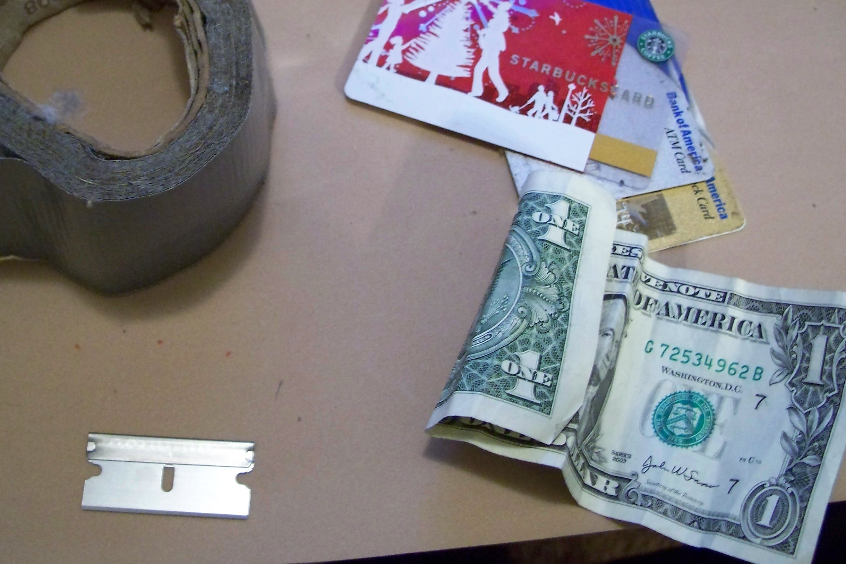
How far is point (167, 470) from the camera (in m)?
0.284
